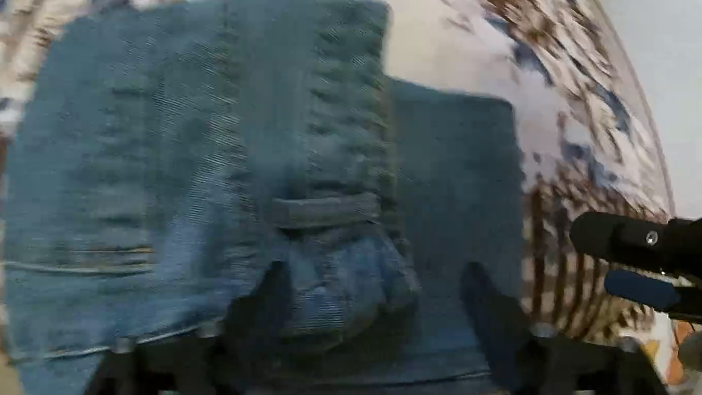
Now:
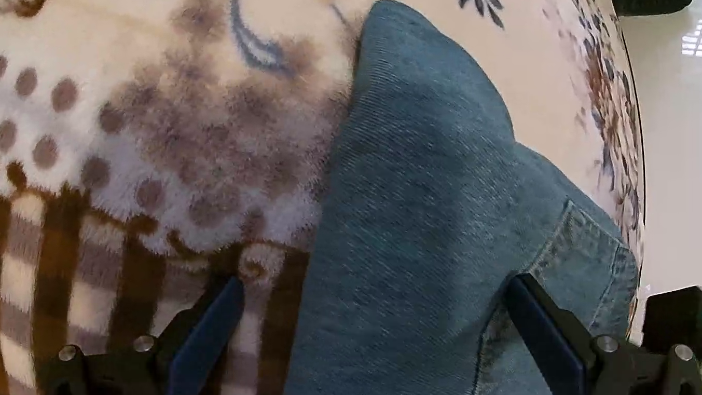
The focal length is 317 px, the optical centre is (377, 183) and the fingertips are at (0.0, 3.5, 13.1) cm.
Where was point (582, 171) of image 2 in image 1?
[477, 65]
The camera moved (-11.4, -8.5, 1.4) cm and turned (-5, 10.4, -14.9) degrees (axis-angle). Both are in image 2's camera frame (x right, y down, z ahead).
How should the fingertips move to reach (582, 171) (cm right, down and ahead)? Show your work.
Match in image 1: (477, 65)
Lens distortion: too large to triangulate
Estimated depth ≈ 22.5 cm
Right of the camera ≈ 17.3 cm
Down from the camera ≈ -1.1 cm
From the fingertips = (right, down, depth) − fingertips = (17.3, -1.1, 22.5) − (0.0, 3.5, 13.1) = (17.3, -4.6, 9.4) cm
Is that point where the fingertips would close? no
